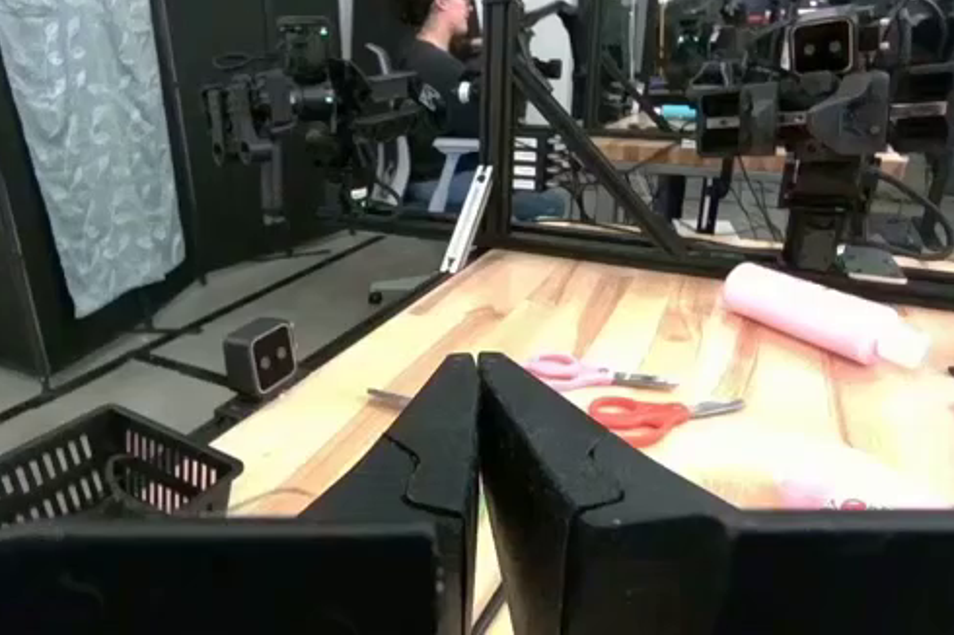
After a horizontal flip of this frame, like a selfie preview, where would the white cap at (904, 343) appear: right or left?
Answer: Left
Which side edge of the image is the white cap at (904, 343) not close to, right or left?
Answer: Left
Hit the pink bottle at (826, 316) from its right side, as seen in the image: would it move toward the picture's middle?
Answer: Yes
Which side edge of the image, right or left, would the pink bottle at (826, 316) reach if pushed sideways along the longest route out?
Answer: Left
